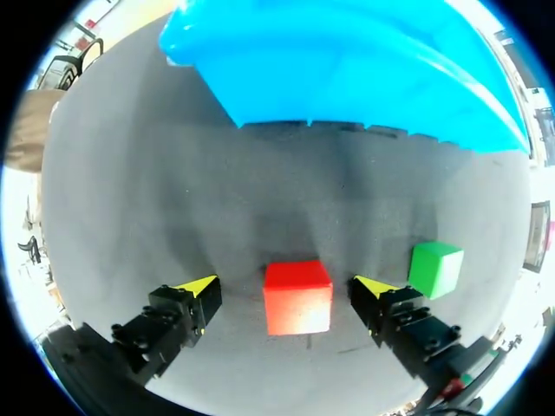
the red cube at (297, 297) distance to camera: 7.3 centimetres
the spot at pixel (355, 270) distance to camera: 10.0 centimetres
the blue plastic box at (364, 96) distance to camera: 5.4 centimetres
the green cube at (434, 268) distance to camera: 7.8 centimetres
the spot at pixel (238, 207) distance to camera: 9.5 centimetres
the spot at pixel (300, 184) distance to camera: 9.5 centimetres
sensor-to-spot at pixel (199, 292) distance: 7.5 centimetres
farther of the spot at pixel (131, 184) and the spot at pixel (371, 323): the spot at pixel (131, 184)
